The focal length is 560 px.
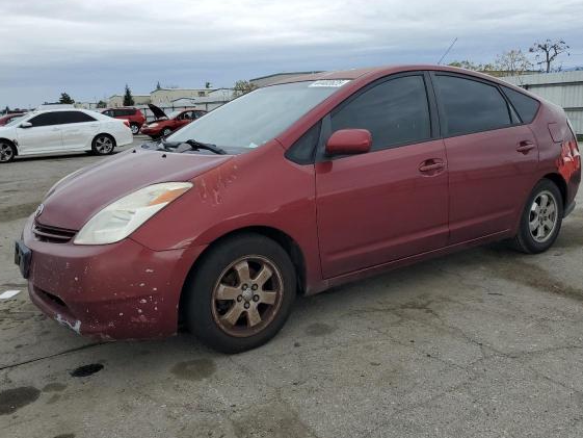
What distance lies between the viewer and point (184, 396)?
279 cm

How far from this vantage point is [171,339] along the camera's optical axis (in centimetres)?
348

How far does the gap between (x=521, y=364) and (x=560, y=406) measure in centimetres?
41

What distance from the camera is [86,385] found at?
296 centimetres

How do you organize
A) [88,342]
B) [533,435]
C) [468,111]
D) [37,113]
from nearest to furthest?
[533,435] → [88,342] → [468,111] → [37,113]

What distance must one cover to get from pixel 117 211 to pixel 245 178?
704mm

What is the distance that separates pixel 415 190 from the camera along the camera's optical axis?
3.76m

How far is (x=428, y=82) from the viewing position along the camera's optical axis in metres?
4.06

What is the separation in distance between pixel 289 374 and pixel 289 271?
0.61m

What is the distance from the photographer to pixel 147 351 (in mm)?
3350

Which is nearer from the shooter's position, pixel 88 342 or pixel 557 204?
pixel 88 342

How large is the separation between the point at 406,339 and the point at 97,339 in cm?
175

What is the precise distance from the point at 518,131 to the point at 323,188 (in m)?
2.05

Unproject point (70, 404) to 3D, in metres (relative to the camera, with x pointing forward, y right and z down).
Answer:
(2.77, -1.09, 0.91)

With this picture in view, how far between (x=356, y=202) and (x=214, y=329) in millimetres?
1171

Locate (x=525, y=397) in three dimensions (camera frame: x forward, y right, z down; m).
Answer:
(2.63, 1.11, 0.85)

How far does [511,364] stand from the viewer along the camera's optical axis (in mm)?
2956

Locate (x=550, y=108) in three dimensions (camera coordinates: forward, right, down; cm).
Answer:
(489, 228, -97)

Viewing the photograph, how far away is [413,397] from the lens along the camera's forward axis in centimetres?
268

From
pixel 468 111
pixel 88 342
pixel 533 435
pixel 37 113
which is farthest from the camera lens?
pixel 37 113

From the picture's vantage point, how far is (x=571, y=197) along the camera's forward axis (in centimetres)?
502

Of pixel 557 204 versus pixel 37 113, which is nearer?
pixel 557 204

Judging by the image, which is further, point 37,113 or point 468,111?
point 37,113
